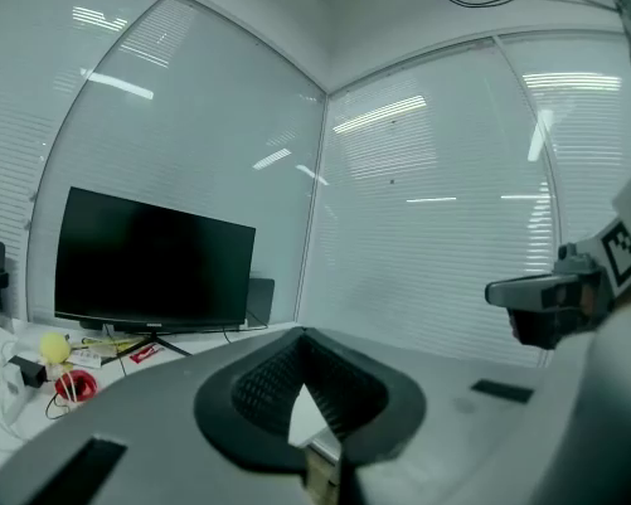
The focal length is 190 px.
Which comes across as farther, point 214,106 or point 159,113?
point 214,106

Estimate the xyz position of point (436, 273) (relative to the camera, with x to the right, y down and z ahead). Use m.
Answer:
(0.480, 0.090, 0.699)

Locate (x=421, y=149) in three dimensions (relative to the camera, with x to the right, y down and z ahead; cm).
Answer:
(50.3, -47.0, 76.1)

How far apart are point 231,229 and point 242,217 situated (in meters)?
0.24

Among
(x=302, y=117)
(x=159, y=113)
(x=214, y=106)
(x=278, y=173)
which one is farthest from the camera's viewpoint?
(x=302, y=117)

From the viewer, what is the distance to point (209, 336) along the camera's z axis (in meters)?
0.69

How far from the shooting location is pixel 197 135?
2.050 ft

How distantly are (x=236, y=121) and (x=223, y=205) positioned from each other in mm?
428

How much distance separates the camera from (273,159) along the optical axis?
93.2cm

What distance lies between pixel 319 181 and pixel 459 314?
1.01 m

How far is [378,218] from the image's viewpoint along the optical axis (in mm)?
887

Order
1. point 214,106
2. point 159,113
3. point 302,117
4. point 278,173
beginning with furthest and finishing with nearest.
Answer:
point 302,117, point 278,173, point 214,106, point 159,113

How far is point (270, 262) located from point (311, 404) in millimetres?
686

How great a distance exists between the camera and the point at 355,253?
951mm

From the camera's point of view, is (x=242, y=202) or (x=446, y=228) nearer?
(x=446, y=228)

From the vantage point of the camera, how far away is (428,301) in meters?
0.70

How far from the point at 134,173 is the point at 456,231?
123.6cm

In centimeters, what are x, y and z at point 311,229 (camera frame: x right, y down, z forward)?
(-2.2, -13.9, 116.0)

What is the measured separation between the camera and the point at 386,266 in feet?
2.76

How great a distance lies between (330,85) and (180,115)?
3.924 ft

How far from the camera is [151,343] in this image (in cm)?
47.9

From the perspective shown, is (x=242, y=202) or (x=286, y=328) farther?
(x=286, y=328)

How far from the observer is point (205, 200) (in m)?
0.70
